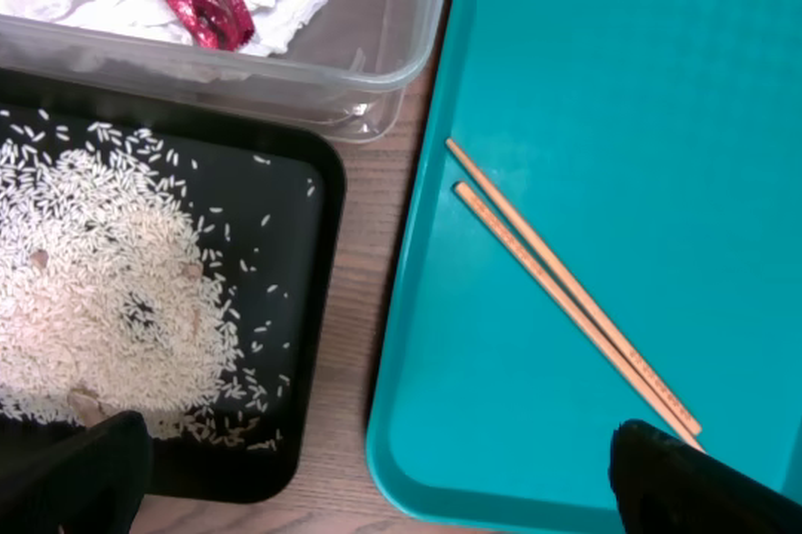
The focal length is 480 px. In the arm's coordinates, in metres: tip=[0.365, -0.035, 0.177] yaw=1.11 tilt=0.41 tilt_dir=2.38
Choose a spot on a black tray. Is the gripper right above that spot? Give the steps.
Black tray: at (309, 295)
Going straight down, the gripper lands at: (339, 305)
Offset right in the picture ~ -0.017 m
Offset up in the picture ~ 0.005 m
Picture right, in the arm's axes = (cos(yaw), sin(yaw)) = (cos(1.11), sin(1.11)) = (0.445, 0.896)
Picture up, in the arm's axes = (-sin(yaw), cos(yaw)) = (-0.896, 0.445)
Move = offset right * picture right + offset up * picture up = -0.017 * (0.445, 0.896) + 0.005 * (-0.896, 0.445) = (-0.012, -0.013) m
Target = tip + move = (0.365, -0.035) + (-0.012, -0.013) = (0.353, -0.048) m
Length of the move = sqrt((-0.012)**2 + (-0.013)**2) = 0.018 m
Lined up (within 0.02 m)? 0.018 < 0.02, so yes
